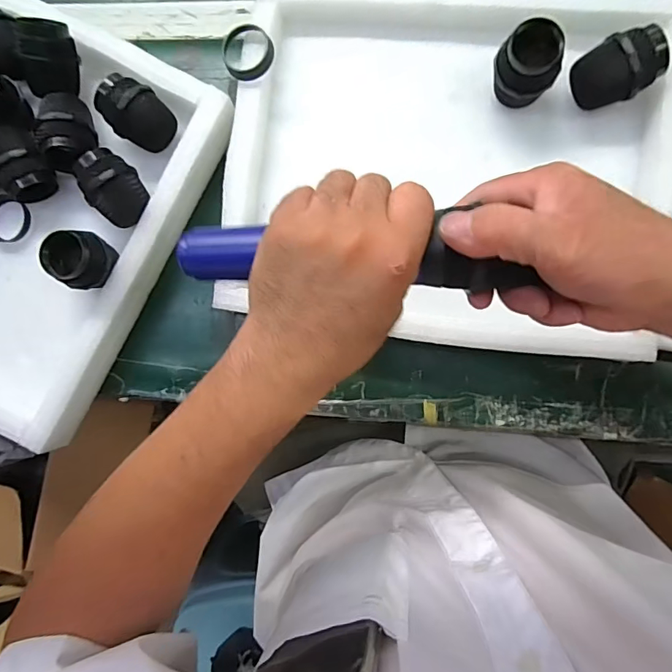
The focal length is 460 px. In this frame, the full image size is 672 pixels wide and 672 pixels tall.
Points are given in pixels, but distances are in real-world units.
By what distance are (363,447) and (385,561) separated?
0.537 ft

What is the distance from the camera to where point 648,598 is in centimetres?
23.2

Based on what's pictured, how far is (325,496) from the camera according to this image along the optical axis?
1.553 feet

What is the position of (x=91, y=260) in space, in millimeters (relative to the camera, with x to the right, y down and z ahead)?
(-202, -63, 380)

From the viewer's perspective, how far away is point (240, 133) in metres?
0.40

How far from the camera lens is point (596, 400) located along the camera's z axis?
0.39 m

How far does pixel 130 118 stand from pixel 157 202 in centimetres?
7.2

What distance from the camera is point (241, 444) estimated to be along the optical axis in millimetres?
243

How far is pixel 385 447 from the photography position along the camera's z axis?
0.47 metres

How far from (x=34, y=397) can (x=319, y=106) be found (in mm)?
367

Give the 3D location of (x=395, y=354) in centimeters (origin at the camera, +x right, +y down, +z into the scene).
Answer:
(5.4, 1.6, 41.3)

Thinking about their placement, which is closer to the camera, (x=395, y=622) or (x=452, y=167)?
(x=395, y=622)

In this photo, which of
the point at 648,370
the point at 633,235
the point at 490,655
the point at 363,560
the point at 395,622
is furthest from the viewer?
the point at 648,370

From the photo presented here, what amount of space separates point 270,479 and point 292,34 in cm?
48.1

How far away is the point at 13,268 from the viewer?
1.456ft

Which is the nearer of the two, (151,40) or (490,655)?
(490,655)

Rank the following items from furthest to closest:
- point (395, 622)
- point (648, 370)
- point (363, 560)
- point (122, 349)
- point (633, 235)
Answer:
point (122, 349)
point (648, 370)
point (363, 560)
point (395, 622)
point (633, 235)

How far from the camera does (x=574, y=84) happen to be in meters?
0.37

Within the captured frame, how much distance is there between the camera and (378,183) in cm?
23.9

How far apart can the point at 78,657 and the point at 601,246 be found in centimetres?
32.5

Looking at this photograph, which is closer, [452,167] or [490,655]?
[490,655]

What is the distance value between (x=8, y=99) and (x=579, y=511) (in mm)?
617

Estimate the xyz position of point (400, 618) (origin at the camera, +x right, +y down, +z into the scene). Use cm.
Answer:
(3.7, 16.2, 26.3)
